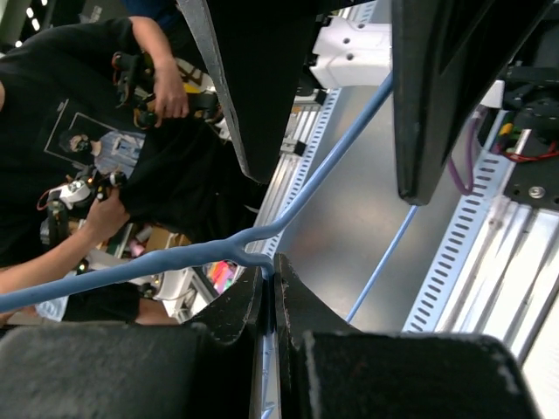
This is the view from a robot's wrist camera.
The scene depth at point (526,142) is 15.2 inches.
Point (71,91) has a depth from the camera of 33.7 inches.
In camera coordinates, point (384,163) has a depth of 22.1 inches.
Of point (469,236) and point (396,266), the camera is farther from point (396,266).
From the camera's viewpoint, the closer of point (502,397) and point (388,158) is point (502,397).
The distance of point (388,158) from point (502,397) is about 22.1 inches.
The distance from point (469,236) to point (526,142) is 4.8 inches.
